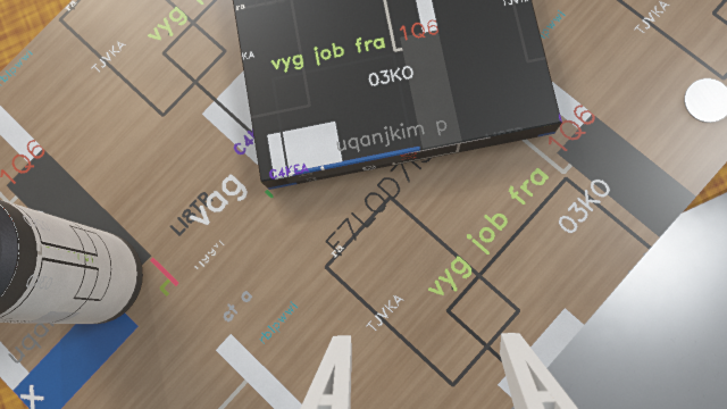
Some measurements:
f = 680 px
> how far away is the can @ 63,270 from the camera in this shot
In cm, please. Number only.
30.8
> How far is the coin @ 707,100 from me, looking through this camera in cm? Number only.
39.0
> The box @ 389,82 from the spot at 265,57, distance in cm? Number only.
7.4
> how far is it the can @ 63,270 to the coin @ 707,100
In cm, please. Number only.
35.4
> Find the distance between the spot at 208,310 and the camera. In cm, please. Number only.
39.4
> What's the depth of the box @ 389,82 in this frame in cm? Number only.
38.5
